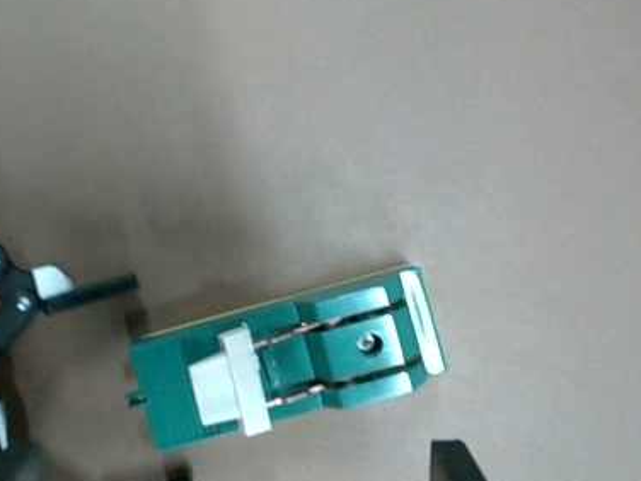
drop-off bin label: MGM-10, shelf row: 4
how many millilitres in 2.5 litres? 2500 ml
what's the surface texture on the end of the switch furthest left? fine ridged lines
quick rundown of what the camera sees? A green knife-type switch with a white handle and two exposed metal strips lies at an angle on a plain beige-grey surface. Dark gripper parts show at the left edge, and another dark piece pokes in at the bottom right.
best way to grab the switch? Grip it across the long sides of its rigid body, and keep off the exposed metal strips and the movable handle.
0.07 metres of clearance, enough for the load switch at pixel column 283, row 364? Yes or no? yes
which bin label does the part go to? MGM-10
